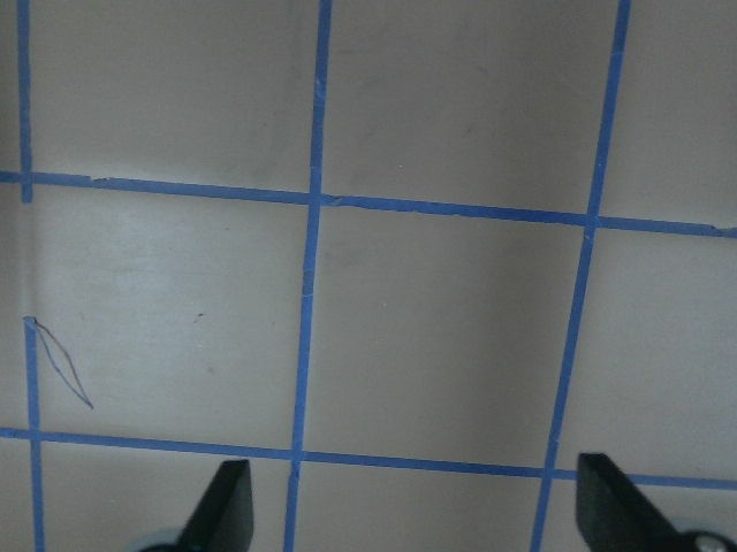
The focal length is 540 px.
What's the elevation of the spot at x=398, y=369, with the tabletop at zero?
Relative to the tabletop, the height of the spot at x=398, y=369 is 0.0 centimeters.
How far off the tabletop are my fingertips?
The tool tip's height over the tabletop is 31.6 centimeters.
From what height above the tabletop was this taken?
The camera is 46.2 centimeters above the tabletop.
